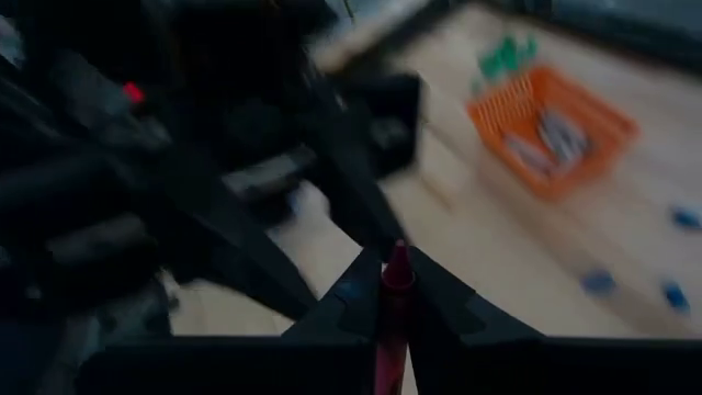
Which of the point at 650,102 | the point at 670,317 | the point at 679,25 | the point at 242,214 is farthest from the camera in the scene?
the point at 679,25

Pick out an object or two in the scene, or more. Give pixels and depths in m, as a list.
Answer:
- magenta crayon (392, 313): 0.089 m

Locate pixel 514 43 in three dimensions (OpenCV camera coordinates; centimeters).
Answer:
(24.7, -23.9, 54.3)

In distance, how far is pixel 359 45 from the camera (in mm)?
721

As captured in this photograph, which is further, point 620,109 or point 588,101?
point 620,109

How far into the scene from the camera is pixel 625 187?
0.37 meters

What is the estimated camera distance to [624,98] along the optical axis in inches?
16.94

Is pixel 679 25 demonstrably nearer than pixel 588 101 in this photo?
No

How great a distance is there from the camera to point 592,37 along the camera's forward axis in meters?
0.49

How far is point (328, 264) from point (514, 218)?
9.22 inches

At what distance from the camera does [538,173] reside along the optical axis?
415mm

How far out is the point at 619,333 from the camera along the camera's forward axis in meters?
0.31

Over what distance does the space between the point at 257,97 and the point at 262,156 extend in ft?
0.10

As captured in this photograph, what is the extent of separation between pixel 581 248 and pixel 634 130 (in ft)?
0.41

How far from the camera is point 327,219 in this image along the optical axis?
1.680 ft

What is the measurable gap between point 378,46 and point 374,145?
1.797 feet

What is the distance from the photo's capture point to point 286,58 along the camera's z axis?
167mm

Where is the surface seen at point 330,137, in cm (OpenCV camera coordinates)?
(-1.0, -2.7, 15.6)
